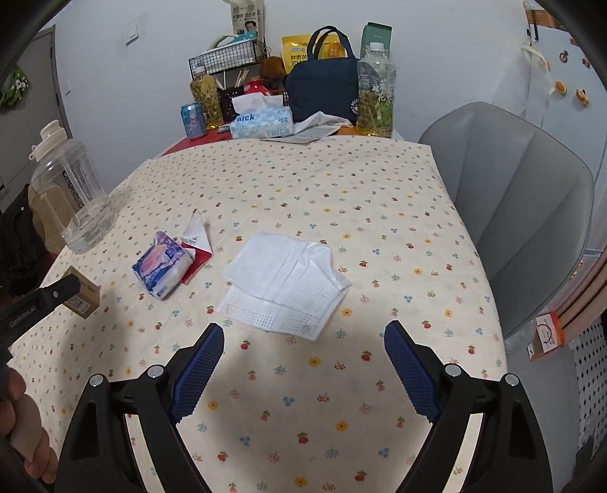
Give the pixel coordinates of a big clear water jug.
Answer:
(72, 200)

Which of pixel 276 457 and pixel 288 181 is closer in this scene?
pixel 276 457

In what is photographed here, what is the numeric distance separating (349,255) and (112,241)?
0.339 metres

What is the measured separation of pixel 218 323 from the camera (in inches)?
6.92

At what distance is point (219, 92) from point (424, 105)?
77.0 cm

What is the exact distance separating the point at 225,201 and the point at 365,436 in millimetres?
296

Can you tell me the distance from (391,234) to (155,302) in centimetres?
25.1

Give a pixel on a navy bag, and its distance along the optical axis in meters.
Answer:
(323,90), 0.457 meters

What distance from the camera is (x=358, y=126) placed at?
0.467 meters

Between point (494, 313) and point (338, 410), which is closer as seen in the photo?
point (338, 410)

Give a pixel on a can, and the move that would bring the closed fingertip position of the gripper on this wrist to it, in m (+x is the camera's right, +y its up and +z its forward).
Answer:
[193, 119], offset (-0.311, 0.433, 0.389)

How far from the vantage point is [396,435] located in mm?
110

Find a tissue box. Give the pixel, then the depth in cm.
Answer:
[262, 121], 43.2 cm

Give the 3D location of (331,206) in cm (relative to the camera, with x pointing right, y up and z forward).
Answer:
(3.3, 6.3, 27.2)

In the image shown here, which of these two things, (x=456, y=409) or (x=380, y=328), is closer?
(x=456, y=409)

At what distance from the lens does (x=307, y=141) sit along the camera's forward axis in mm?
415

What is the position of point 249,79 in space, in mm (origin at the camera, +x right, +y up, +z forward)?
(-186, 619, 609)

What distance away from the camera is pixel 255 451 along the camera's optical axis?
0.357ft

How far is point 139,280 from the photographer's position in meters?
0.202

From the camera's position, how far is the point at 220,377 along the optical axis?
0.145 metres

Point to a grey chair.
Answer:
(511,197)

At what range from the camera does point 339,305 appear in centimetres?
18.2
